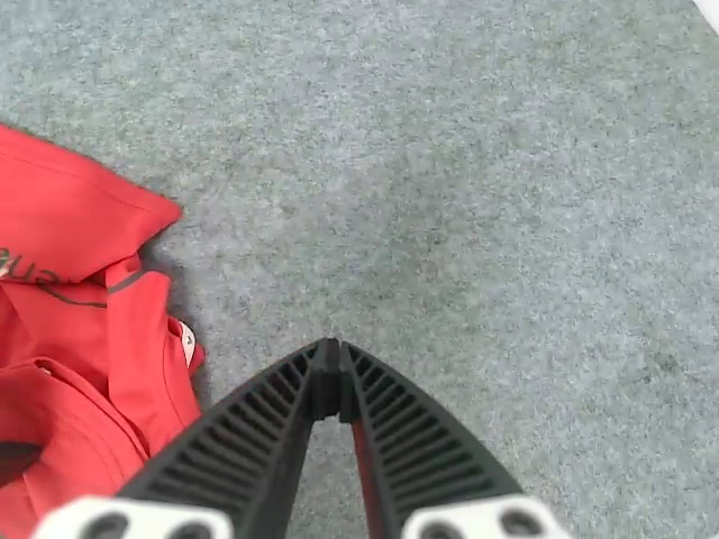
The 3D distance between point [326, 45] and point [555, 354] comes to 27.0 cm.
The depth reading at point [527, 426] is 31.4 cm.
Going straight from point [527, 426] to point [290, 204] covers 20.6 cm.
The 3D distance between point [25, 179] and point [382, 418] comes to 30.2 cm.
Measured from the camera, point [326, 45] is 37.2 cm away.
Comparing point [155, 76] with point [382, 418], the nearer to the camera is point [382, 418].
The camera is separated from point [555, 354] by 32.8 cm.
